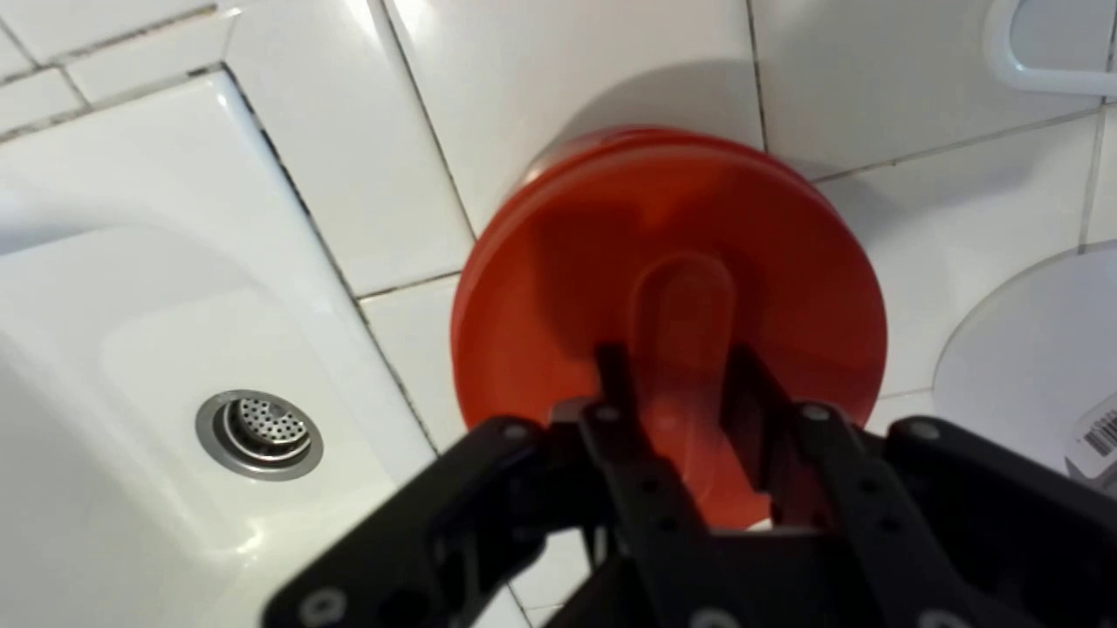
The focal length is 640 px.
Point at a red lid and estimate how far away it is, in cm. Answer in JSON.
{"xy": [668, 247], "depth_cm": 15.7}
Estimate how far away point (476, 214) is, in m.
0.24
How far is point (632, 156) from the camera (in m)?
0.15
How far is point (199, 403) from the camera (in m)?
0.57
